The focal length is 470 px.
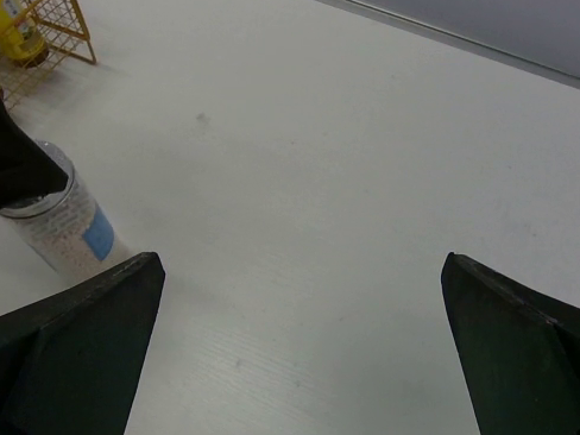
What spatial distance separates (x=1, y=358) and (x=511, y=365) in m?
0.095

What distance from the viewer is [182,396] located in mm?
389

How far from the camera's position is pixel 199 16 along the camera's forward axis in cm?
61.2

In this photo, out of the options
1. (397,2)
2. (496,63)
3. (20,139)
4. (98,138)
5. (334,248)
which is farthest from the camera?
(397,2)

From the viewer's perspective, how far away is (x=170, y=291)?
0.431 m

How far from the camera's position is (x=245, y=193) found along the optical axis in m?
0.483

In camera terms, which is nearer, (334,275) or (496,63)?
(334,275)

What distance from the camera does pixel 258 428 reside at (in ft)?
1.247

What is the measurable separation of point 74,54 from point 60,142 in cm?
13.4

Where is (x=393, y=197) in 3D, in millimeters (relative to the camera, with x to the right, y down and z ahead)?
(109, -21, 488)

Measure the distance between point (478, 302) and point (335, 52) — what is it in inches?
20.68

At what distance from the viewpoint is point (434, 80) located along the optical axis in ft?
1.881

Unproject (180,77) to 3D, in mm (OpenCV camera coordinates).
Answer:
(-132, -168, 557)

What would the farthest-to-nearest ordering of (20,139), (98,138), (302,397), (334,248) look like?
(98,138) → (334,248) → (302,397) → (20,139)

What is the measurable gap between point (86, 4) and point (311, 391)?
0.565m

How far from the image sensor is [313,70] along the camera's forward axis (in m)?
0.571

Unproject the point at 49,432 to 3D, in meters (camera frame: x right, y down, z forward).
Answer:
(-0.044, 0.040, 0.088)

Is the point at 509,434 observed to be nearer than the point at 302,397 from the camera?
Yes

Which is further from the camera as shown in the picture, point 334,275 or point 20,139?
point 334,275

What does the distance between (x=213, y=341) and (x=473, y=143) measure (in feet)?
1.169

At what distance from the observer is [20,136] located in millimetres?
245

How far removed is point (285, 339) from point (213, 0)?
0.468m

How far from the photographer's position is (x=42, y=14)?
1.950 ft
